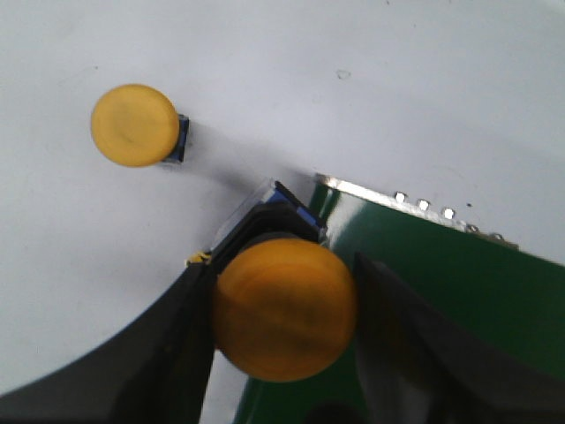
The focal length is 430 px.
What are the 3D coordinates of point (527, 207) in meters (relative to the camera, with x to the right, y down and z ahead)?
(0.171, 0.010, 0.305)

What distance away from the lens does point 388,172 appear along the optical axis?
29.0cm

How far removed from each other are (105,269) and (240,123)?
0.403ft

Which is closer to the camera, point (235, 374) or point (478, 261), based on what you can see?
point (478, 261)

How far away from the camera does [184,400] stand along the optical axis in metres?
0.088

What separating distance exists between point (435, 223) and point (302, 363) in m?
0.134

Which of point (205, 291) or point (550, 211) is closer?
point (205, 291)

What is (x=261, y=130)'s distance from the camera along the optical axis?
0.910ft

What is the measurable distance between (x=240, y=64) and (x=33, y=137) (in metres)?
0.130

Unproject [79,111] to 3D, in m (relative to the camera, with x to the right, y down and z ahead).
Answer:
(-0.122, -0.048, 0.261)

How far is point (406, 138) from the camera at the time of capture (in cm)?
29.1

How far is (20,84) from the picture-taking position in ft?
0.839

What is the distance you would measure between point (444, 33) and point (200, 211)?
0.655ft

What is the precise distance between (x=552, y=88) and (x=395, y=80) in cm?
11.5

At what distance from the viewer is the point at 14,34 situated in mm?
254

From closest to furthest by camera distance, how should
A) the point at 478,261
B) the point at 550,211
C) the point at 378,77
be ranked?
the point at 478,261, the point at 378,77, the point at 550,211

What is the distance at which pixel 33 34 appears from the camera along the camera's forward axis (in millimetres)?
256

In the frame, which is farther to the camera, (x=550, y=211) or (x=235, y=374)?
(x=550, y=211)

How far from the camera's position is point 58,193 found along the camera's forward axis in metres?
0.261

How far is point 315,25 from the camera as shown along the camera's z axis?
0.279 metres

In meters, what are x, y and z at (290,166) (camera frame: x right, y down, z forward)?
(0.004, -0.017, 0.281)

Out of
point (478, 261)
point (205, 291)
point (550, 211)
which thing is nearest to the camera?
point (205, 291)

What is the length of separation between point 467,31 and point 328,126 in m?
0.115
